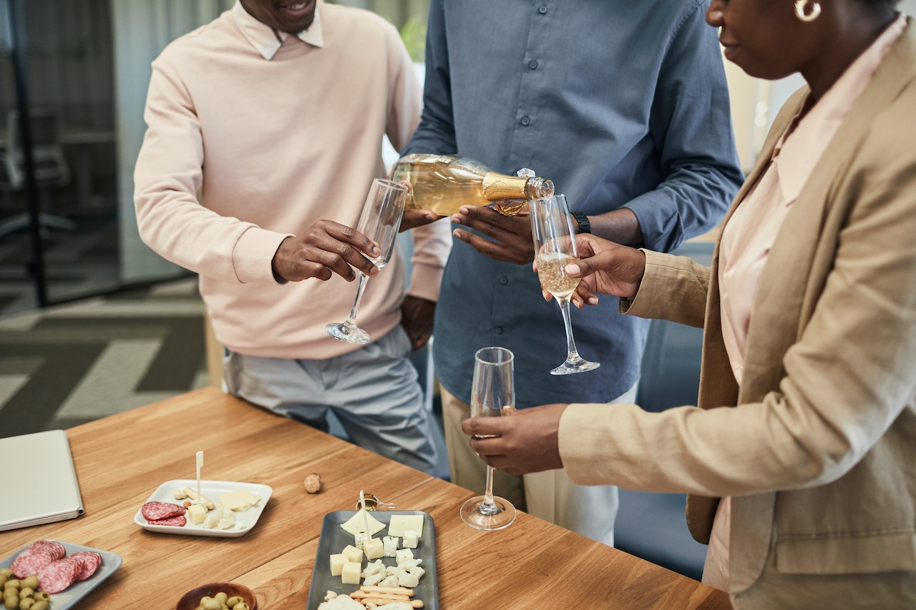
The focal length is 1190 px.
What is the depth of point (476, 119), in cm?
190.2
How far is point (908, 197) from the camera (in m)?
1.212
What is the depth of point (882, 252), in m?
1.221
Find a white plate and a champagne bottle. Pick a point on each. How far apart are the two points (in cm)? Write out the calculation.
White plate: at (212, 495), depth ≈ 171.3 cm
Champagne bottle: at (464, 185), depth ≈ 176.2 cm
Difference across the image ≈ 57.8 cm
Depth difference = 176.2 - 171.3 = 4.9 cm
Straight-line distance = √(difference across the image² + depth difference²) = √(57.8² + 4.9²) = 58.0 cm
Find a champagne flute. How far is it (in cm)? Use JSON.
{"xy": [490, 406], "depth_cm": 150.6}
